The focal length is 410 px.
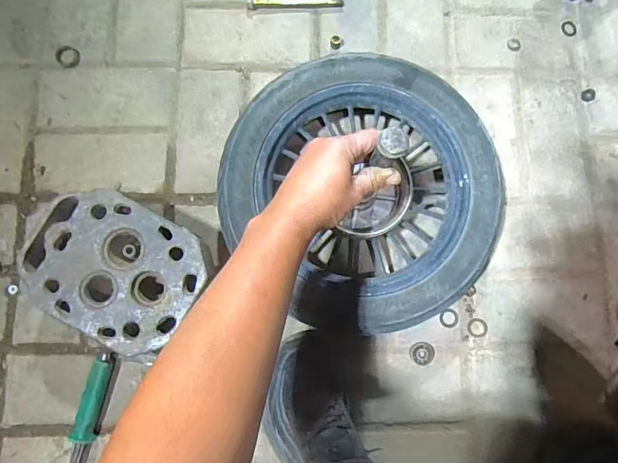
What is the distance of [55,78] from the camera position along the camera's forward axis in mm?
596

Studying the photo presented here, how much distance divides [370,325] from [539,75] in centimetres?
46.2

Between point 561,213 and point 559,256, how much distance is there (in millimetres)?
63

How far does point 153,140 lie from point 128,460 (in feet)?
1.538

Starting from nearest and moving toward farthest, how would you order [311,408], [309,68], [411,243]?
[311,408]
[309,68]
[411,243]

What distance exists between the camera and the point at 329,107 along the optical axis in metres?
0.536

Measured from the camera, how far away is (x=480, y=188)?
509 millimetres

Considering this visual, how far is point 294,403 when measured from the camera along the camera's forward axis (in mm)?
476

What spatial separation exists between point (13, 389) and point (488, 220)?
640 millimetres

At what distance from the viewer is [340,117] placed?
1.951ft

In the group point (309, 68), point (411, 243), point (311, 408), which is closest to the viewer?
point (311, 408)

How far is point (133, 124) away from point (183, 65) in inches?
4.44

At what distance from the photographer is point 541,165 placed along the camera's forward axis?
0.599 metres

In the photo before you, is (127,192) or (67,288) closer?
(67,288)

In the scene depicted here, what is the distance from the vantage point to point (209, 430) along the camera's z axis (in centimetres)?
22.5

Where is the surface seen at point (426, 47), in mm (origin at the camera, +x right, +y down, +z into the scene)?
(177, -278, 614)

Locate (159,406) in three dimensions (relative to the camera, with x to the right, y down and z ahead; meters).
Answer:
(-0.083, 0.097, 0.226)

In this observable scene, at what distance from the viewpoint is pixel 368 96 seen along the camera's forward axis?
20.87 inches

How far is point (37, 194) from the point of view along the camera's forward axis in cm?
57.1

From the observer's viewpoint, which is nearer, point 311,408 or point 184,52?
point 311,408

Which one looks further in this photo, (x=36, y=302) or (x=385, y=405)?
(x=385, y=405)

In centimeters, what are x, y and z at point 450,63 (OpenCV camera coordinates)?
(21.2, -25.2, 61.4)

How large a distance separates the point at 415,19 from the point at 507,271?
400 millimetres
